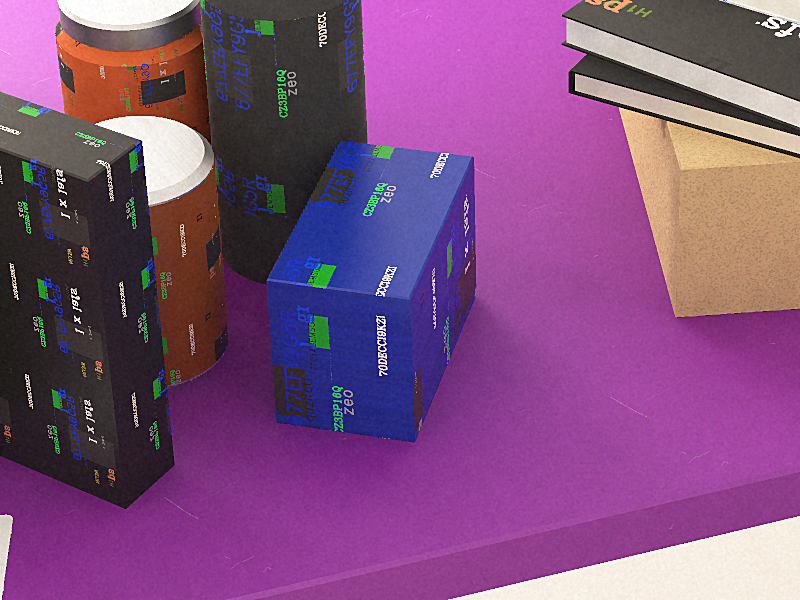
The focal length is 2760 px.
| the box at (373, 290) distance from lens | 121 centimetres. |
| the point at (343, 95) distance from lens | 131 centimetres. |
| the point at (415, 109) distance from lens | 149 centimetres. |
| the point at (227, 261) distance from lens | 137 centimetres. |
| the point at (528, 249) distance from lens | 138 centimetres. |
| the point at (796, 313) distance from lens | 133 centimetres. |
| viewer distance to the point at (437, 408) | 127 centimetres. |
